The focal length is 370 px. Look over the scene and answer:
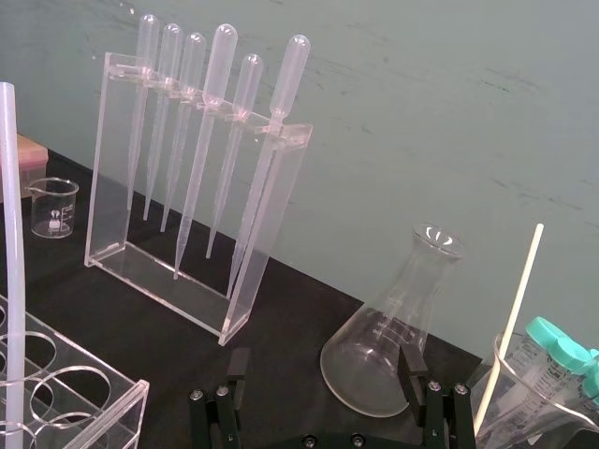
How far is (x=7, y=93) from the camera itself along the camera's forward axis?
0.591 ft

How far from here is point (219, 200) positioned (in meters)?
0.281

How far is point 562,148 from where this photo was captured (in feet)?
1.742

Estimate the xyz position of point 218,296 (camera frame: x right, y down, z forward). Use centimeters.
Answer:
(-8.1, 6.4, 35.3)

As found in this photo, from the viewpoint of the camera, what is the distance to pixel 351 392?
0.294 meters

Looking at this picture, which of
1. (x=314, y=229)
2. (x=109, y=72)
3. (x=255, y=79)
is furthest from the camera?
(x=314, y=229)

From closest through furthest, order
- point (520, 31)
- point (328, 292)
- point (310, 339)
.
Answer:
point (310, 339), point (328, 292), point (520, 31)

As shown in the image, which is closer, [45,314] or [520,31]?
[45,314]

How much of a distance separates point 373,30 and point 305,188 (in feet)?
0.932

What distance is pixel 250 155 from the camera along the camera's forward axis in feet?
2.281

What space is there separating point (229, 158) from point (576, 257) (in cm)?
57.5

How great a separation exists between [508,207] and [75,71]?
89.8 centimetres

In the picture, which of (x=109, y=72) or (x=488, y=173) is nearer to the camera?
(x=109, y=72)

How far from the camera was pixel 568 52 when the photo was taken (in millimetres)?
497

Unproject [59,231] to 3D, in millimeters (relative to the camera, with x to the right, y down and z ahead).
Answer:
(-239, 1, 358)

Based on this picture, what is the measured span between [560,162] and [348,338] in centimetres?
45.6

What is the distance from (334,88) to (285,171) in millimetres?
413

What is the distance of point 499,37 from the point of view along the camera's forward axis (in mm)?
519

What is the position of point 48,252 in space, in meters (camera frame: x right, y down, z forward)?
(-0.237, 0.020, 0.340)

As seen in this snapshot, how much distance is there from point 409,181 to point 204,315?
0.428 meters

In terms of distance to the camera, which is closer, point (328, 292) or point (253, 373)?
point (253, 373)

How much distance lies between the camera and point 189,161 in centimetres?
66.4

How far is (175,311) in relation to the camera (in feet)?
1.060
